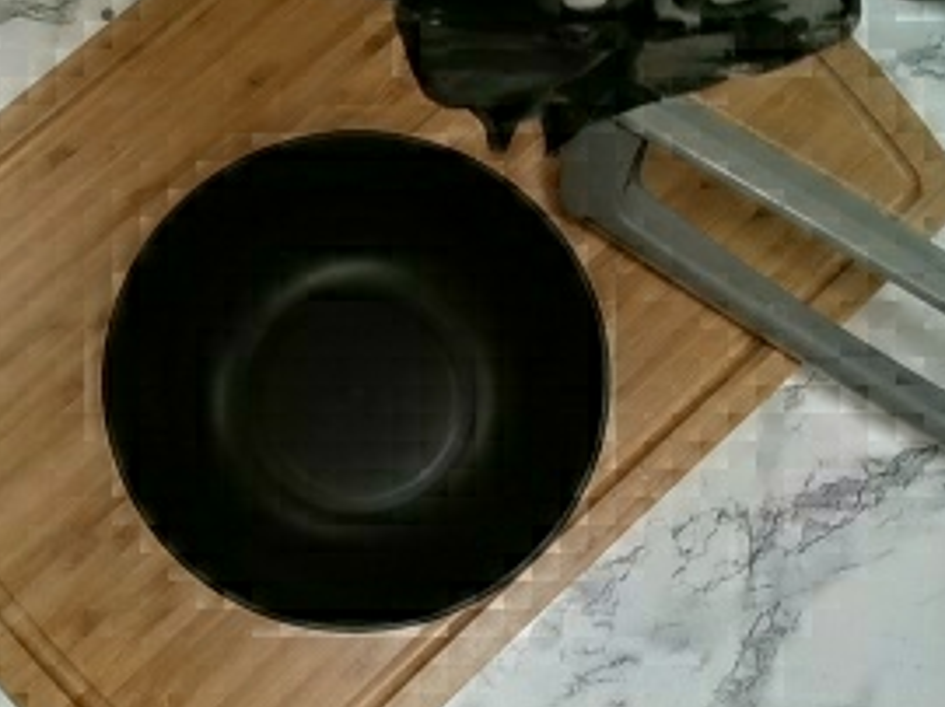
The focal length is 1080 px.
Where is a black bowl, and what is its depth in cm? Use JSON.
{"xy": [355, 344], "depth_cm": 42.2}
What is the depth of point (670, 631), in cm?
41.7
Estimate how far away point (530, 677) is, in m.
0.415
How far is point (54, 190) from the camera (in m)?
0.447
